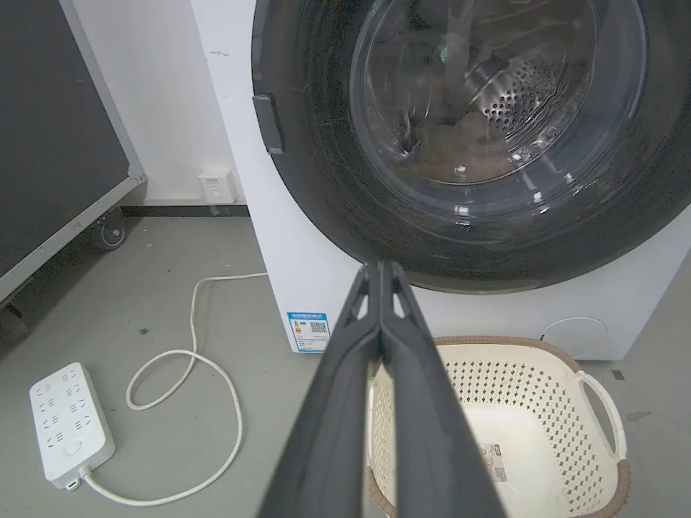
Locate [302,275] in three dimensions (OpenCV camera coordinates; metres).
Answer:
(-0.066, 0.026, 0.566)

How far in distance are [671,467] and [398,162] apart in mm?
618

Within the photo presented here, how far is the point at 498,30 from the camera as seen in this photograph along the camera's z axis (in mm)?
346

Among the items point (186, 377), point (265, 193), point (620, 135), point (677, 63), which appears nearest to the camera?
point (677, 63)

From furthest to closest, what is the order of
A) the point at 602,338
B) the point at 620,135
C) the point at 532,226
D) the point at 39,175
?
the point at 39,175 → the point at 602,338 → the point at 532,226 → the point at 620,135

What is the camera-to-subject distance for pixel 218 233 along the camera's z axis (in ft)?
3.805

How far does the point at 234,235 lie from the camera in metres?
1.140

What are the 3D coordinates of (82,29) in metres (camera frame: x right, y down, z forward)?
(-0.677, -0.592, 0.924)

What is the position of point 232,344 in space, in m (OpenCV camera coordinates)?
(-0.236, 0.184, 0.781)

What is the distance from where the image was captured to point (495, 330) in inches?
22.67

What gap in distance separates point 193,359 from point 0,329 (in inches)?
18.41

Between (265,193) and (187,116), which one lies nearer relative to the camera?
(265,193)

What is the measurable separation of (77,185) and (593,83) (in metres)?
1.137

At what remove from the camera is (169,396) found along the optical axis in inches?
27.69

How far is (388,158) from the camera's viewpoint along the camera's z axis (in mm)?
453

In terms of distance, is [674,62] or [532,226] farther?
[532,226]

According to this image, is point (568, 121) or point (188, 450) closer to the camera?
point (568, 121)

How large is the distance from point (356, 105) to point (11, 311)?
3.084 feet

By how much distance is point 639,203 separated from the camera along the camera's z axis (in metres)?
0.351

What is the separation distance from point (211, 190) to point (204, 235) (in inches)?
5.80

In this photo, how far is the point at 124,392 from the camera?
0.727 m

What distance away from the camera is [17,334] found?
87.0 centimetres

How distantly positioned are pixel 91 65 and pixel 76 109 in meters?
0.134
